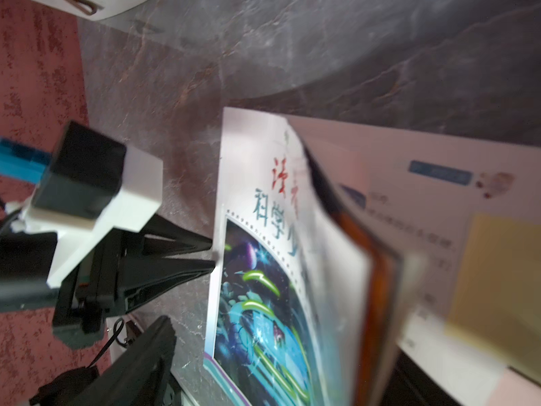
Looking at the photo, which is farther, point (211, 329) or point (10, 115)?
point (10, 115)

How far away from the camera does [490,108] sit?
0.311 feet

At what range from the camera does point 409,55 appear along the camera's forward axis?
108 mm

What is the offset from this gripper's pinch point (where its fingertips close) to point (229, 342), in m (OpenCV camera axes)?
(-0.037, 0.080, 0.132)

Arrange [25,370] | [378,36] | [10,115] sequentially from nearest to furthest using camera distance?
1. [378,36]
2. [10,115]
3. [25,370]

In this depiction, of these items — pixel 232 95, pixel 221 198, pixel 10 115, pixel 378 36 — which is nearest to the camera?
pixel 378 36

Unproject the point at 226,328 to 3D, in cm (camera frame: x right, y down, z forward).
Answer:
(-4.5, 11.7, 22.8)

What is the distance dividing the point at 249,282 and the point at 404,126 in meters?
0.152

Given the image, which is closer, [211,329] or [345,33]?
[345,33]

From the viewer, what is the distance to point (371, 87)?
12.0 centimetres

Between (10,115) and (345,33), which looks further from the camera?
(10,115)

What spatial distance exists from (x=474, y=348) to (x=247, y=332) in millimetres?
157

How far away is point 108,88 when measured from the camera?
0.373m

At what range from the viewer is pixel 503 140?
0.308ft

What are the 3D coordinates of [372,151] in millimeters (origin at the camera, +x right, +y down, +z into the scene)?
(53, -26, 123)

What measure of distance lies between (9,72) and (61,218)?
22.52 inches

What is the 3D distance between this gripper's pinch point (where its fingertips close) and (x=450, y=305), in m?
0.088

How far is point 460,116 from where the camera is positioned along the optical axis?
10.1 centimetres

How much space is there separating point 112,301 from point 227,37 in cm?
19.9

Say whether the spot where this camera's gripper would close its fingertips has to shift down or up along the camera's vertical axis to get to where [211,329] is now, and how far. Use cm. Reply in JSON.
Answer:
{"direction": "down", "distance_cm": 7.8}

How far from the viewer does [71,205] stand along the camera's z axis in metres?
0.098

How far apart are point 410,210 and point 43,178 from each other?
0.164 meters

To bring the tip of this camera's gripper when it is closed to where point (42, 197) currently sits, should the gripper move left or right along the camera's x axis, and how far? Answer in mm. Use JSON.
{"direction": "left", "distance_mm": 94}

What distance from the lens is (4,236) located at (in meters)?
0.137

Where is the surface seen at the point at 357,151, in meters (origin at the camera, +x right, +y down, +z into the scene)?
(0.047, -0.026, 0.127)

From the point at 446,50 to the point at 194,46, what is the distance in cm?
19.8

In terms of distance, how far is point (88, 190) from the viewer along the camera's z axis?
9.5 centimetres
